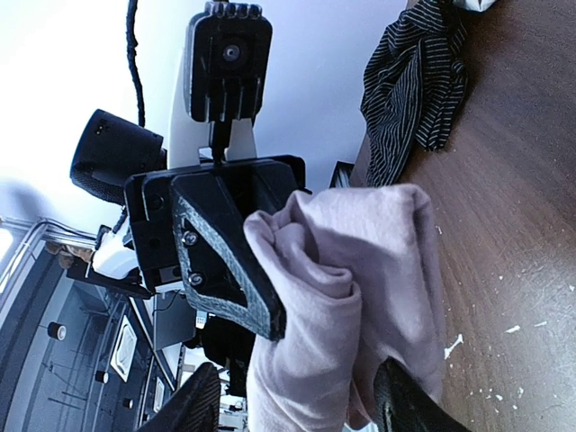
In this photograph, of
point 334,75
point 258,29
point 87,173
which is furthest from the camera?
point 334,75

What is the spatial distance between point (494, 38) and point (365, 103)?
21.2cm

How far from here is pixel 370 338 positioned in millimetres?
88

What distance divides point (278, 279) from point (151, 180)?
0.089m

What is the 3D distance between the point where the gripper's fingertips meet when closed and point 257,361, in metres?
0.015

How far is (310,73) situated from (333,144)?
0.142 m

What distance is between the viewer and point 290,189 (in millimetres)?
138

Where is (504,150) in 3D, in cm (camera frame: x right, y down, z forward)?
(14.9, -4.4, 17.6)

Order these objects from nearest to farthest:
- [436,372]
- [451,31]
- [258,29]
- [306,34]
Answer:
[436,372] → [258,29] → [451,31] → [306,34]

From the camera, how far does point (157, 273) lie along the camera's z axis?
160mm

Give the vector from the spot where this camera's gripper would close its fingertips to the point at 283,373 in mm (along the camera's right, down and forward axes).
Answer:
(-4, -6, -8)

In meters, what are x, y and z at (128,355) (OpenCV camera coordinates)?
(-2.143, 1.847, 3.321)

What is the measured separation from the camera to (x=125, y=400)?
3.337m

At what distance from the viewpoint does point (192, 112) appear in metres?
0.132

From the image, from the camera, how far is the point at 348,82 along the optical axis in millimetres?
446

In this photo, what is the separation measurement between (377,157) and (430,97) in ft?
0.360

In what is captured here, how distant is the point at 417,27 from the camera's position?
0.233 metres

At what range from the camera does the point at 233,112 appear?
14.2cm

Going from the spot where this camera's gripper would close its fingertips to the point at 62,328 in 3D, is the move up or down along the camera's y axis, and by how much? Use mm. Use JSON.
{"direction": "down", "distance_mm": 1000}

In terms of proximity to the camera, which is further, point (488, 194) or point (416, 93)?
point (416, 93)

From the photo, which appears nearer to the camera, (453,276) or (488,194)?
(488,194)

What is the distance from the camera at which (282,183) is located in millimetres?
140

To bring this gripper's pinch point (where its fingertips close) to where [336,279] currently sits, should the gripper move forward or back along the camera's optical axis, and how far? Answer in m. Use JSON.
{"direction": "back", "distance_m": 0.020}

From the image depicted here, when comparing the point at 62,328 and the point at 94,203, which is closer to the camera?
the point at 94,203

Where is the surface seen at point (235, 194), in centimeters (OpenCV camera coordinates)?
(-2.7, -0.9, 14.2)

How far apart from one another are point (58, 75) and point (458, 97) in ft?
1.912

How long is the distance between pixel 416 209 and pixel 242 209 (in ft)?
0.311
